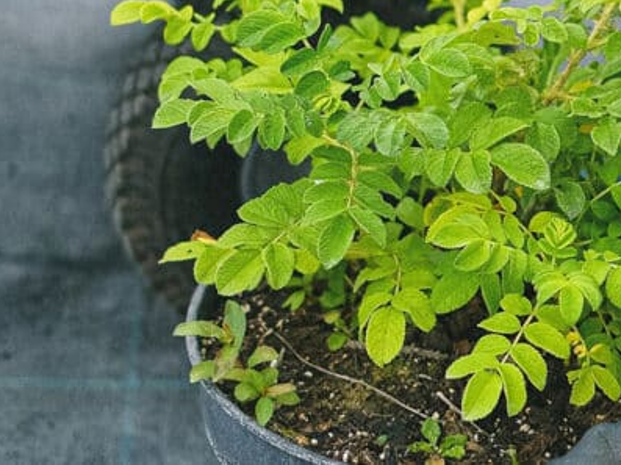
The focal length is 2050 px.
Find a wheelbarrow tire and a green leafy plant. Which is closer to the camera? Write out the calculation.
Wheelbarrow tire: pixel (165, 177), depth: about 160.3 cm
Green leafy plant: pixel (236, 367), depth: about 125.4 cm
Comparison: 125.4 < 160.3
Answer: green leafy plant
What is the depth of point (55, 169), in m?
1.867
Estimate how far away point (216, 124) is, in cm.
116.3
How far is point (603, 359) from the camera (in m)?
1.233
